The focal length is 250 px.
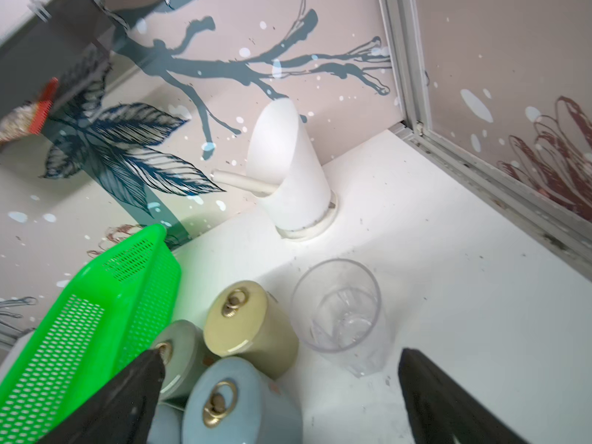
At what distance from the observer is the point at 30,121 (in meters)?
0.279

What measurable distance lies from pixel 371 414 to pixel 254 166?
0.337 metres

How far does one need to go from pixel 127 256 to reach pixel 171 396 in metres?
0.373

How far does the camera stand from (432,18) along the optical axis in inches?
15.18

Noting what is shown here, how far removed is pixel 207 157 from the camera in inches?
21.29

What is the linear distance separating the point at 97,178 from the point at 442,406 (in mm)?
665

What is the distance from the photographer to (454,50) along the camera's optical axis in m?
0.376

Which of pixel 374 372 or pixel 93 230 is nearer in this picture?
pixel 374 372

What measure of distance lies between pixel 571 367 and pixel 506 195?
200mm

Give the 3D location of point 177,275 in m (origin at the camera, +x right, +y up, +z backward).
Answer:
(-0.239, -0.100, -0.485)

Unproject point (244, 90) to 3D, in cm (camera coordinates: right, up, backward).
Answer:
(-10.4, 24.3, -48.5)

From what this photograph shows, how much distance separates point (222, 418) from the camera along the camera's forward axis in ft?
0.627

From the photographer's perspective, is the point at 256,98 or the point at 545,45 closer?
the point at 545,45

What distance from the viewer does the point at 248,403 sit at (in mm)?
190

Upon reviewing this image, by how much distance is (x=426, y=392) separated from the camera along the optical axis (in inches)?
3.23

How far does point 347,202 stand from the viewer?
432 millimetres

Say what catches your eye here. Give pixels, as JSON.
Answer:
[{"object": "clear cup", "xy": [338, 307]}]

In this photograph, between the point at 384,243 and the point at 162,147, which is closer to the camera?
the point at 384,243
